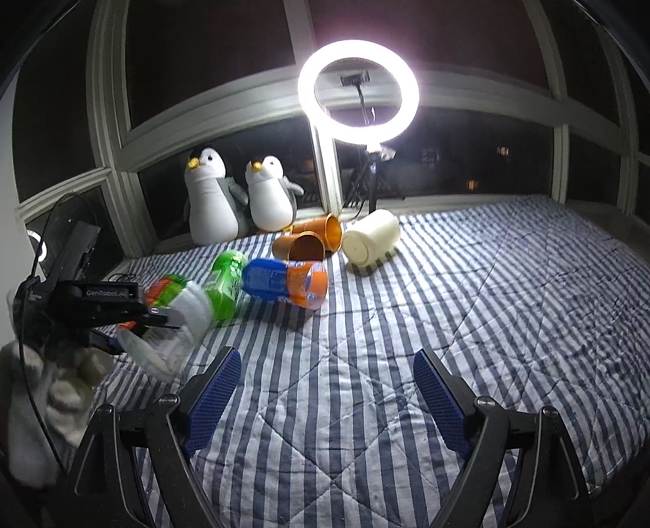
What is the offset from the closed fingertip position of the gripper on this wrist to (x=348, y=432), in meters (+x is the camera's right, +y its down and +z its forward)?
(0.019, 0.103, 0.071)

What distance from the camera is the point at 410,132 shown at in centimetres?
62.4

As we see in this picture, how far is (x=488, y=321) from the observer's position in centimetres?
27.7

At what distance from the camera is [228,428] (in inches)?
8.31

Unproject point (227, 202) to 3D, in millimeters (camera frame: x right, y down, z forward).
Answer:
(-273, -219, 632)

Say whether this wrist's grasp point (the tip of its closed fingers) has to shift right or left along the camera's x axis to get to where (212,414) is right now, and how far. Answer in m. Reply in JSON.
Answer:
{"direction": "left", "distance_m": 0.046}

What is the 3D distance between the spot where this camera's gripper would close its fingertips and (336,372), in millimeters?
148

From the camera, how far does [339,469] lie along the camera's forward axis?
0.556 ft

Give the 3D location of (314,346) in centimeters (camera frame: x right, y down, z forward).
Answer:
(-1.5, 8.0, 30.1)

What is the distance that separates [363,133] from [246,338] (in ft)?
1.685

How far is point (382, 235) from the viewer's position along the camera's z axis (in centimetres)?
42.1

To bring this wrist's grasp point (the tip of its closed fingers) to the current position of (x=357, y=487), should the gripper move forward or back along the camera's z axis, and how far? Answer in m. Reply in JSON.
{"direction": "forward", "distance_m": 0.022}

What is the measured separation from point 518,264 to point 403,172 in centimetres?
47.1

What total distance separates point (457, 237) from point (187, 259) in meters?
0.669

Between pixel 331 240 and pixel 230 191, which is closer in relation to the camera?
pixel 331 240

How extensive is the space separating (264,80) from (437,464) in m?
0.824

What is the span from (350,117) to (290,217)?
31.8cm

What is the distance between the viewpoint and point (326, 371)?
26.5 centimetres

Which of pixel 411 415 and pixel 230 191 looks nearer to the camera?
pixel 411 415

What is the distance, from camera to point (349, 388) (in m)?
0.241

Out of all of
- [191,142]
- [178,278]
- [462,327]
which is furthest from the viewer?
[191,142]

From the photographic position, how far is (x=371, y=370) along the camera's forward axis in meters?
0.257

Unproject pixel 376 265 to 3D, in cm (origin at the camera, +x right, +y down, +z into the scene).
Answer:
(8.9, -2.9, 43.8)

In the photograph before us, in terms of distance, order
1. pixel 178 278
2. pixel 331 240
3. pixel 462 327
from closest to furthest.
1. pixel 178 278
2. pixel 462 327
3. pixel 331 240

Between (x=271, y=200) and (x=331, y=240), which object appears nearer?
(x=331, y=240)

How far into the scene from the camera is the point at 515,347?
9.12 inches

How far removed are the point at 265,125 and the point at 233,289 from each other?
534mm
